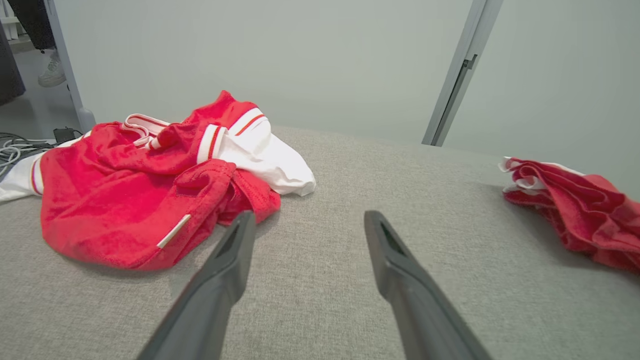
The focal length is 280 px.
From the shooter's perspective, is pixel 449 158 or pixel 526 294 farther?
pixel 449 158

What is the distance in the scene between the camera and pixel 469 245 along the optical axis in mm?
258

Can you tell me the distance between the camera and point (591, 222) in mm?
244

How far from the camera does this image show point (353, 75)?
2.371 ft

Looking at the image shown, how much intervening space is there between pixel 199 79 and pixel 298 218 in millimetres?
632

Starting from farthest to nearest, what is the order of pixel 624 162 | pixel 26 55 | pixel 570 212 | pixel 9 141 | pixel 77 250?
pixel 26 55, pixel 9 141, pixel 624 162, pixel 570 212, pixel 77 250

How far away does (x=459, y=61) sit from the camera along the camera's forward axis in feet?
2.319

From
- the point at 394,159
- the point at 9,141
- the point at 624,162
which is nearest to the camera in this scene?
the point at 394,159

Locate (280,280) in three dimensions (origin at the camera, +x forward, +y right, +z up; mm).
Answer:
(203, -30, -76)

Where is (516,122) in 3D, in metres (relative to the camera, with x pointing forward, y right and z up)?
(0.780, 0.553, 0.162)

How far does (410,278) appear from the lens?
0.071 meters

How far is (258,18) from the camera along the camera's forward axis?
66.1 centimetres

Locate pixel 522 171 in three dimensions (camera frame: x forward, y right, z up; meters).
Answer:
(0.305, 0.225, 0.009)

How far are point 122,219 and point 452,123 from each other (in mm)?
809

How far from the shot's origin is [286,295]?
7.63 inches

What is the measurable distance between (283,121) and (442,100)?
1.435 ft

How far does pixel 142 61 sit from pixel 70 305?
2.374 ft

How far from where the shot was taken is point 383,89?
0.737 meters

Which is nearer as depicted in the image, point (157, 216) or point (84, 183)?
point (157, 216)

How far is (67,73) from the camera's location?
0.718 meters

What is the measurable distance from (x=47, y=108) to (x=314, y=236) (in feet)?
6.203

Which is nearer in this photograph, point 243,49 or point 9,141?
point 243,49

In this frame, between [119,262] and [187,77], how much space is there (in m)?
0.673
